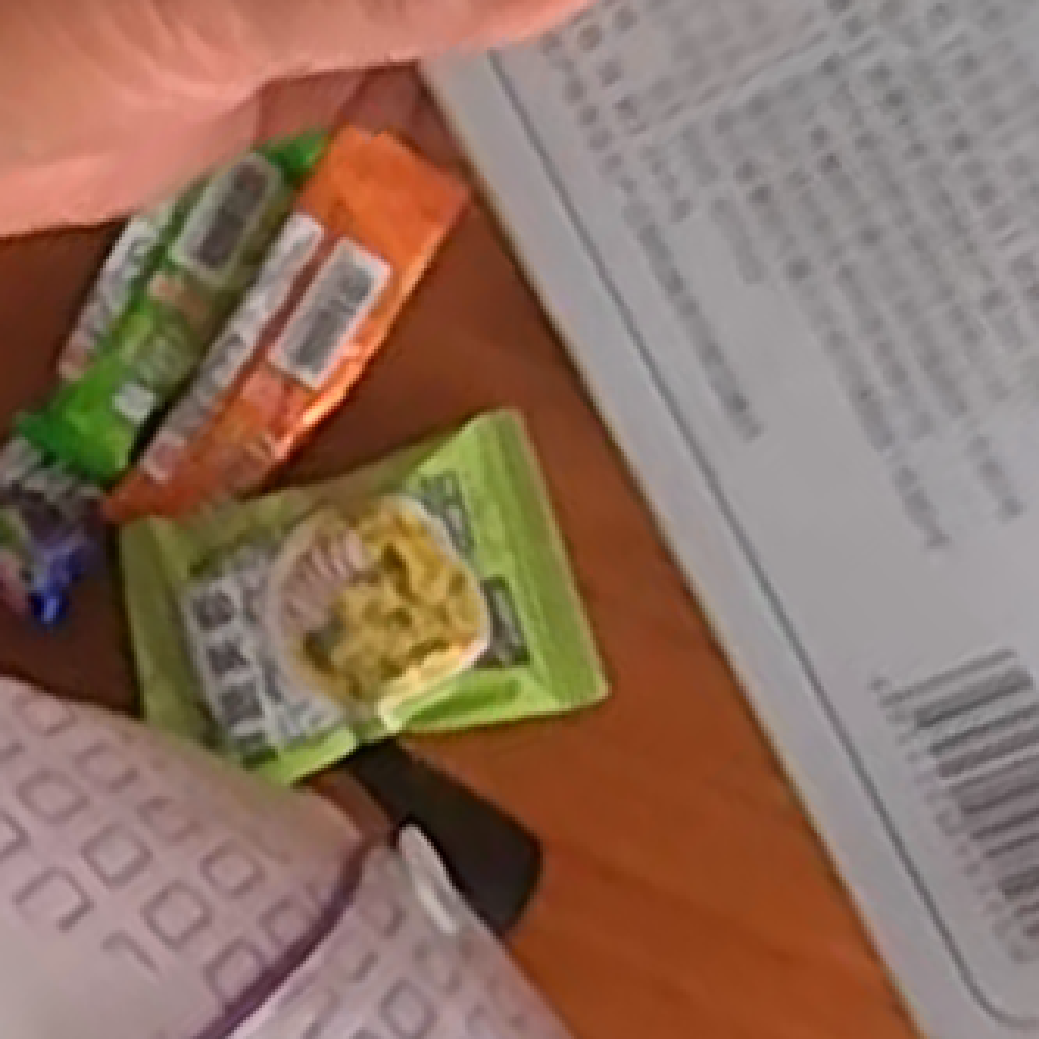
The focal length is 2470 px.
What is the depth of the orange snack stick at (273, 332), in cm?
54.8
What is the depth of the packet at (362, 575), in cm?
52.8
